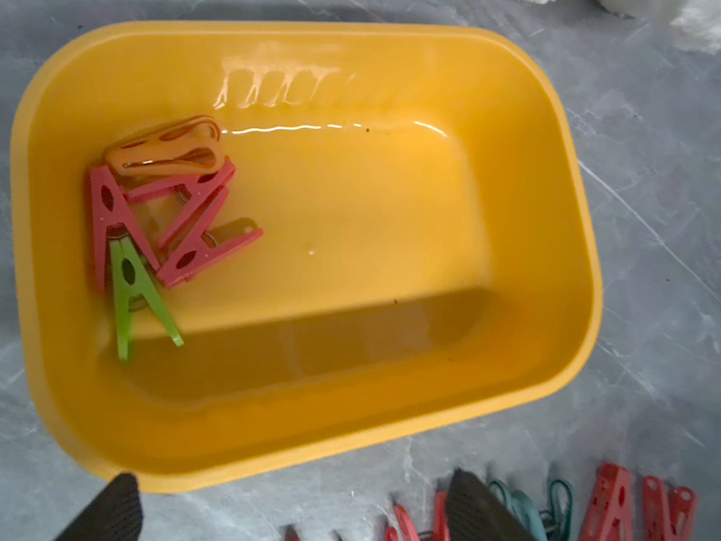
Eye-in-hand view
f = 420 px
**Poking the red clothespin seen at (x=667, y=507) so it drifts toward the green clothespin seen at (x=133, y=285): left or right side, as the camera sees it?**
right

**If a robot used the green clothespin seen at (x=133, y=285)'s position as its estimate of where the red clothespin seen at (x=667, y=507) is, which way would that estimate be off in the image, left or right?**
left

